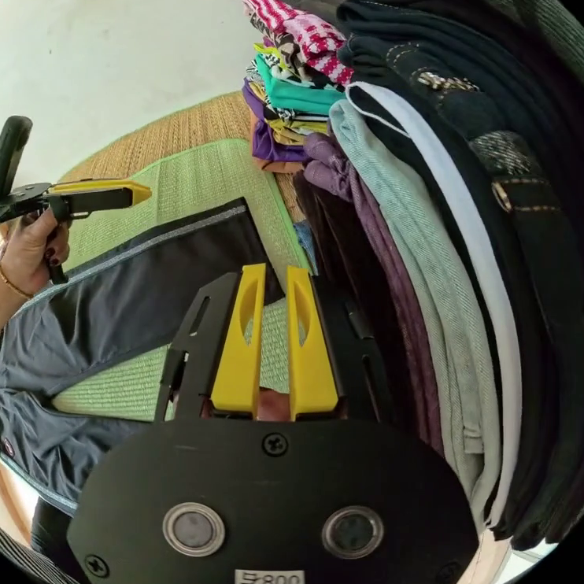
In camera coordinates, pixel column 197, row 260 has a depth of 24.5 cm.
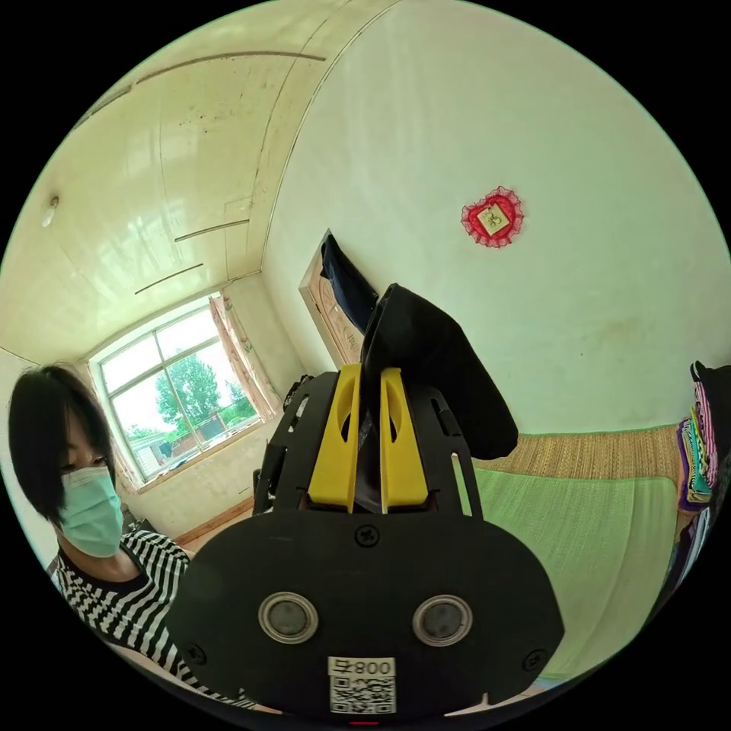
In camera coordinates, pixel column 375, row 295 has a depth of 121.7 cm.
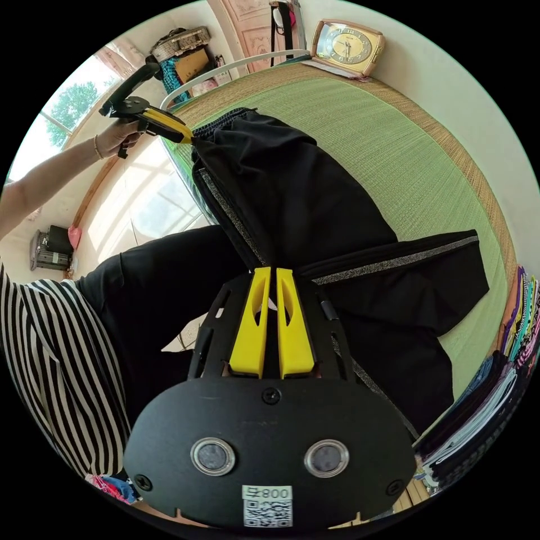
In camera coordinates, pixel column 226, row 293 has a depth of 9.3 cm.
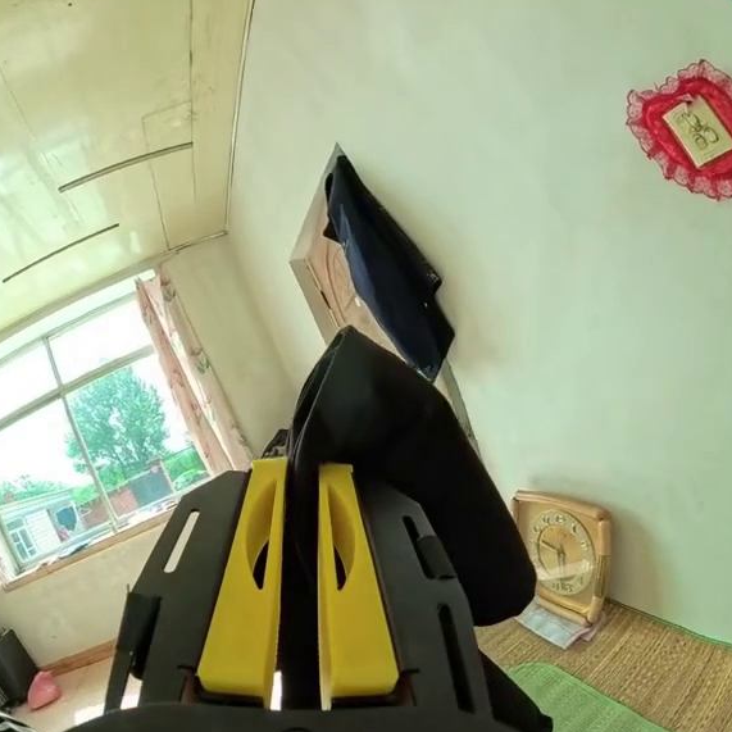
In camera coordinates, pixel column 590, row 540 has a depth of 77.8 cm.
